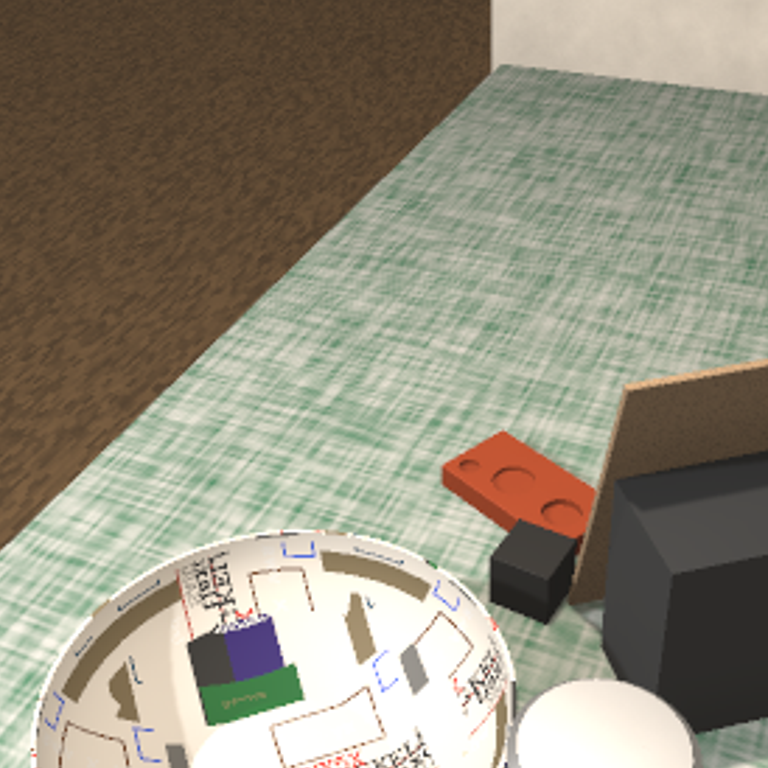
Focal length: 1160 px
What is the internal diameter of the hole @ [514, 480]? 27 mm
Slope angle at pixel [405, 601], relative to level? 58°
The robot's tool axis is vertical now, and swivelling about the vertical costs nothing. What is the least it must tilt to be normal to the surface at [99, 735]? 49°
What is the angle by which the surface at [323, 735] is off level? 0°
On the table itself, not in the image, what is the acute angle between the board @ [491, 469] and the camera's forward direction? 37°
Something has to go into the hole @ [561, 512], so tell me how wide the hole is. 24 mm
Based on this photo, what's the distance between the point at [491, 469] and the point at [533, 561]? 105 mm
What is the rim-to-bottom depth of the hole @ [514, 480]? 3 mm
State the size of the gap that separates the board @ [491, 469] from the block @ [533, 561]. 7 mm
